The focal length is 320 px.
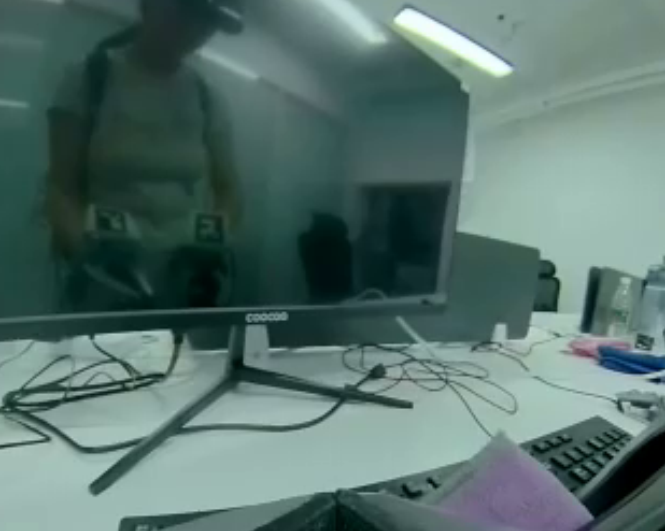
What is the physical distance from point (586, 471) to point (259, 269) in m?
0.33

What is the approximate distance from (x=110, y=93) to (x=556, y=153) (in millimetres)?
3817

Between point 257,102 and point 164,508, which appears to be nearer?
point 164,508

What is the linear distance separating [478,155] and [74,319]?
4.29 m

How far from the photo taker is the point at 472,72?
10.580 feet

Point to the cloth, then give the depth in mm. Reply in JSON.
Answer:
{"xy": [513, 486], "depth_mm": 103}

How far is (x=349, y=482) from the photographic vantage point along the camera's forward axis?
21.1 cm

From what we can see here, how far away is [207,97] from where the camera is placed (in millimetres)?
254

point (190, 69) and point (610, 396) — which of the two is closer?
point (190, 69)

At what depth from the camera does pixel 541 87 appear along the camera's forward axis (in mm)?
2990

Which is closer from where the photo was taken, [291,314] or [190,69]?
[190,69]

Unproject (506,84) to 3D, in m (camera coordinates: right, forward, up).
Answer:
(1.880, 3.248, 2.051)

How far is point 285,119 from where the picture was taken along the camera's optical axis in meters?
0.30

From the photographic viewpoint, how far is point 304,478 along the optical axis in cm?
21.1

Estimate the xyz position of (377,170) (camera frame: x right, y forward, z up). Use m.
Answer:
(0.052, 0.377, 0.110)

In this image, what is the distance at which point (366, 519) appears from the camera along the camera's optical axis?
0.08m

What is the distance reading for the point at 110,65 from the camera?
20.5cm

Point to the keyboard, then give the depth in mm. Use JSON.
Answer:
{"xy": [584, 448], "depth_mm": 212}

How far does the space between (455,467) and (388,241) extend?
27.0 cm
